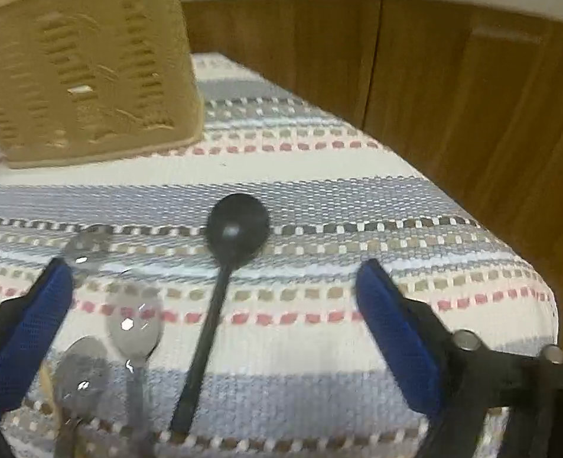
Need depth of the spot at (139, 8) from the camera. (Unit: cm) 16.5 centimeters.
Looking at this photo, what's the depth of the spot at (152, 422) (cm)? 16.3 centimeters.
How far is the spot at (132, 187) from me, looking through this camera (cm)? 24.3 centimeters.
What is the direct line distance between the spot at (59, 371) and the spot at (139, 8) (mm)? 216 millimeters.
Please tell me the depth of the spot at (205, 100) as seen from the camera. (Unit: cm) 29.2 centimeters.
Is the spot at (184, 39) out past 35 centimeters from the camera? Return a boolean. False
